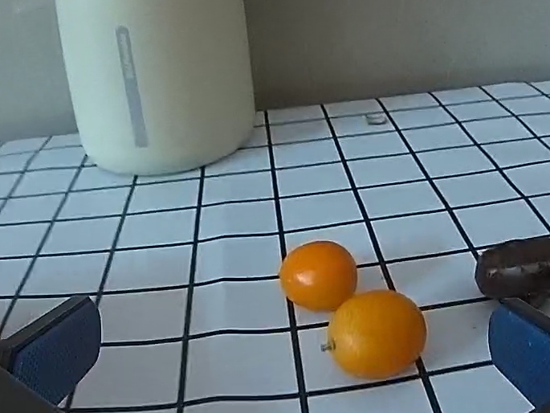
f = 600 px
Which of the orange seen at x=374, y=330 or the dark wrinkled fruit seen at x=526, y=268 survives longer if the picture is cropped downward from its top?
(1) the dark wrinkled fruit
(2) the orange
2
Would a robot be mistaken if it reported that the orange seen at x=374, y=330 appears left of the dark wrinkled fruit seen at x=526, y=268 in the camera image?
(1) yes
(2) no
2
From the camera's view, which side of the dark wrinkled fruit seen at x=526, y=268 should I push, left or right, to slide it toward the orange seen at x=374, y=330?
(1) left
(2) right
2
Rotating the picture 90 degrees counterclockwise, which would sit farther left, the dark wrinkled fruit seen at x=526, y=268 or the orange seen at x=374, y=330?
(1) the orange
(2) the dark wrinkled fruit
2
